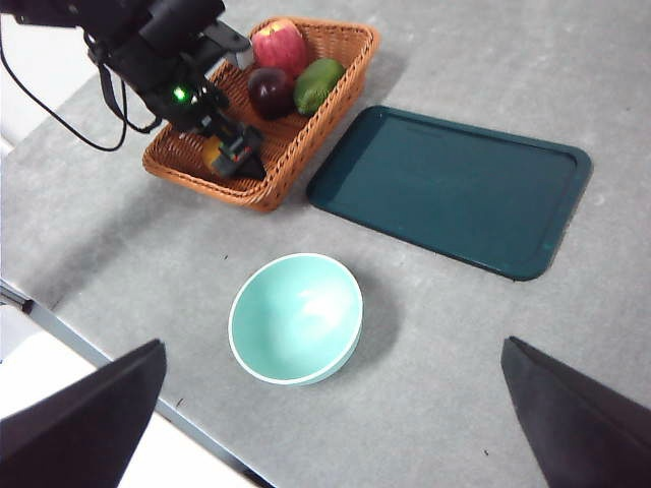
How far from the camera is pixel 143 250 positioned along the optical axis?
0.553m

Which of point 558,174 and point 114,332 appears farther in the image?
point 114,332

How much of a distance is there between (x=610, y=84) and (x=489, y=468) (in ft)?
1.391

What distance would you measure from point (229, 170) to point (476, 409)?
0.355 meters

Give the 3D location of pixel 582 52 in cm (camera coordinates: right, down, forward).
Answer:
(29.4, -22.5, 54.4)

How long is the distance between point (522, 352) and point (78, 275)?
56.9cm

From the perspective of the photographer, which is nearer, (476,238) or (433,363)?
(433,363)

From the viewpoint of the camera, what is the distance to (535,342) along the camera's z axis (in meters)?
0.383

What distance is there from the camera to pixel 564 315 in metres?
0.389

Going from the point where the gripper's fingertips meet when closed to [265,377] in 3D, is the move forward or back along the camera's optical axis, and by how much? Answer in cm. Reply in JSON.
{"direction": "forward", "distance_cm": 25.2}

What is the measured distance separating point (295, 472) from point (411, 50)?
532 millimetres

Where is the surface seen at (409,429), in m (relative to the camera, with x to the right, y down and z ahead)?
(0.061, 0.151, 0.372)

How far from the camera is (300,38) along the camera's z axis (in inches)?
23.64

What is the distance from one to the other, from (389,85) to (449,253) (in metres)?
0.270

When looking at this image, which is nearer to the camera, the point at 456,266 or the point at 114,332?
the point at 456,266

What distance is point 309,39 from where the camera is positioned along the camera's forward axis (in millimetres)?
623

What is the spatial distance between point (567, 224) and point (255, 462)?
0.350 meters

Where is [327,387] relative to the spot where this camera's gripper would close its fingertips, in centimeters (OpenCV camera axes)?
(-0.7, 10.0, 28.5)

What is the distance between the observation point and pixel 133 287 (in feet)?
1.724

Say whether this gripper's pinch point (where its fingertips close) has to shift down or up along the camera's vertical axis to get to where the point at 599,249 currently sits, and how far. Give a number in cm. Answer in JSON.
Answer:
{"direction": "up", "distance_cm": 2.4}

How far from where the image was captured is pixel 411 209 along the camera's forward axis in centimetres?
48.1

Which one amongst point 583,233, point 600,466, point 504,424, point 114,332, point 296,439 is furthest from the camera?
point 114,332

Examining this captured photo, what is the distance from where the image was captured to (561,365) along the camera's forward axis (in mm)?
103

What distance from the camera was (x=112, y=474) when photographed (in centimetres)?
9.9

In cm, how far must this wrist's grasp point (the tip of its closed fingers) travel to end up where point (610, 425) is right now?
6.4

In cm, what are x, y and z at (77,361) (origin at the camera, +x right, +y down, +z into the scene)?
(-27.3, 12.7, 49.3)

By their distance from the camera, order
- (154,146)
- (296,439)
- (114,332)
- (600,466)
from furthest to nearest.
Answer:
(154,146), (114,332), (296,439), (600,466)
